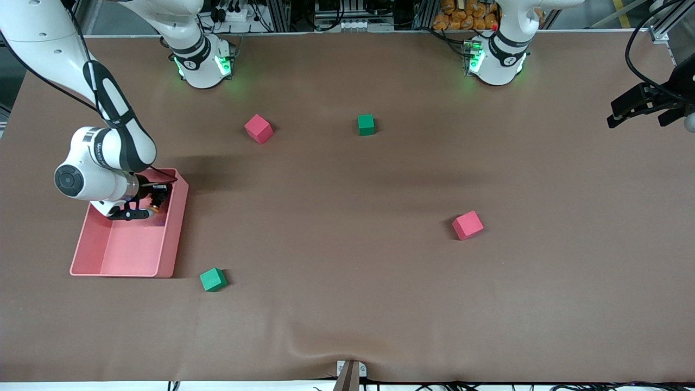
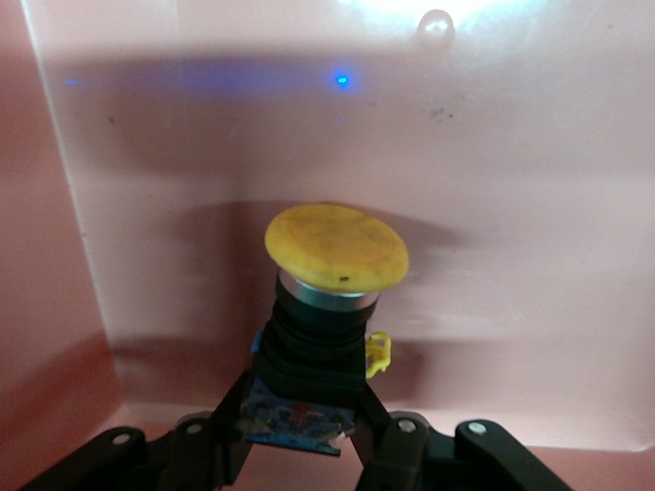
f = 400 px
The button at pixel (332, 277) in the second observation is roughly 3.9cm across.
